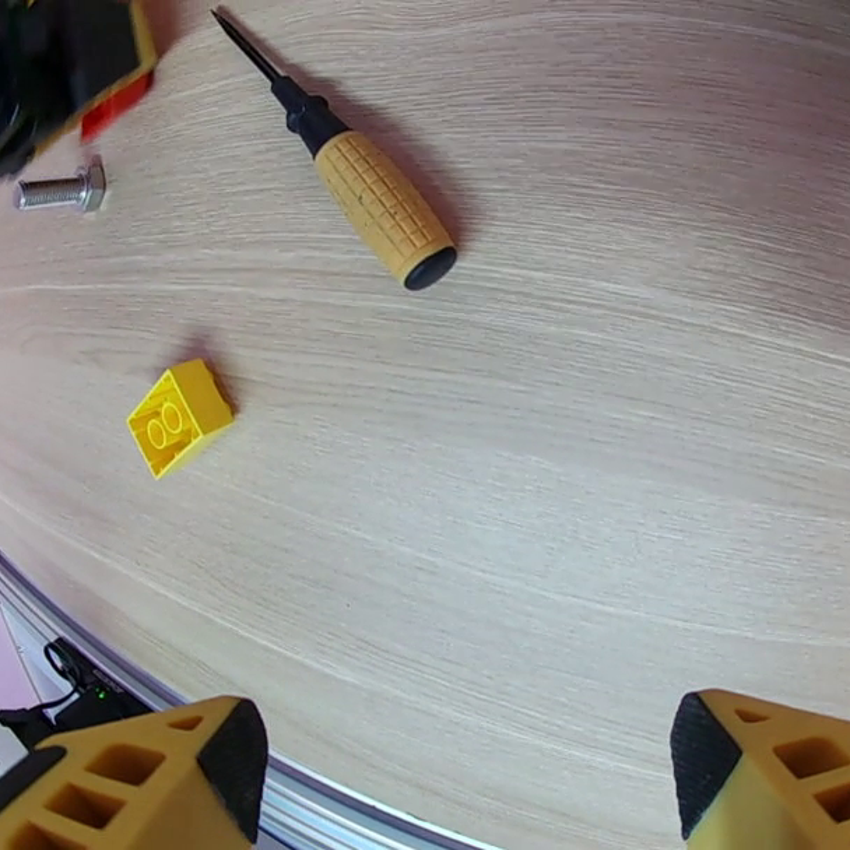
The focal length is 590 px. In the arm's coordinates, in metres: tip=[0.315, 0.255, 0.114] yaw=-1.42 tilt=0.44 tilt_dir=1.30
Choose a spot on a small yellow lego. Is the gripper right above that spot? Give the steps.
Small yellow lego: pixel (183, 411)
Going straight down, the gripper lands at: (601, 502)
Error right in the image ≈ -0.163 m
Error up in the image ≈ 0.021 m
Image right, in the arm's axes = (cos(yaw), sin(yaw)) = (cos(-1.42), sin(-1.42)) = (0.150, -0.989)
Image up, in the arm's axes = (-sin(yaw), cos(yaw)) = (0.989, 0.150)
Move = error right * image right + error up * image up = -0.163 * (0.150, -0.989) + 0.021 * (0.989, 0.150) = (-0.004, 0.164) m
New position = tip + move = (0.315, 0.255) + (-0.004, 0.164) = (0.311, 0.419) m
Distance to move = sqrt((-0.004)^2 + 0.164^2) = 0.164 m
Lined up (within 0.02 m)? 0.164 >= 0.02, so no
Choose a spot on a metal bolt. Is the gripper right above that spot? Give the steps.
Metal bolt: pixel (83, 190)
Going straight down, the gripper lands at: (601, 502)
Error right in the image ≈ -0.244 m
Error up in the image ≈ 0.128 m
Image right, in the arm's axes = (cos(yaw), sin(yaw)) = (cos(-1.42), sin(-1.42)) = (0.150, -0.989)
Image up, in the arm's axes = (-sin(yaw), cos(yaw)) = (0.989, 0.150)
Move = error right * image right + error up * image up = -0.244 * (0.150, -0.989) + 0.128 * (0.989, 0.150) = (0.090, 0.261) m
New position = tip + move = (0.315, 0.255) + (0.090, 0.261) = (0.405, 0.516) m
Distance to move = sqrt(0.090^2 + 0.261^2) = 0.276 m
Lined up (within 0.02 m)? 0.276 >= 0.02, so no
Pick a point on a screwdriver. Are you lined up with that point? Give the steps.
Screwdriver: pixel (380, 202)
Going straight down, the gripper lands at: (601, 502)
Error right in the image ≈ -0.061 m
Error up in the image ≈ 0.092 m
Image right, in the arm's axes = (cos(yaw), sin(yaw)) = (cos(-1.42), sin(-1.42)) = (0.150, -0.989)
Image up, in the arm's axes = (-sin(yaw), cos(yaw)) = (0.989, 0.150)
Move = error right * image right + error up * image up = -0.061 * (0.150, -0.989) + 0.092 * (0.989, 0.150) = (0.082, 0.074) m
New position = tip + move = (0.315, 0.255) + (0.082, 0.074) = (0.397, 0.329) m
Distance to move = sqrt(0.082^2 + 0.074^2) = 0.110 m
Lined up (within 0.02 m)? 0.110 >= 0.02, so no
